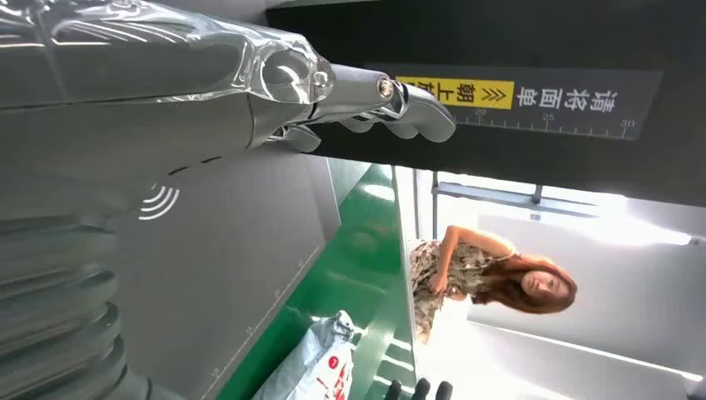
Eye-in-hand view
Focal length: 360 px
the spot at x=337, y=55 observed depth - 30 cm
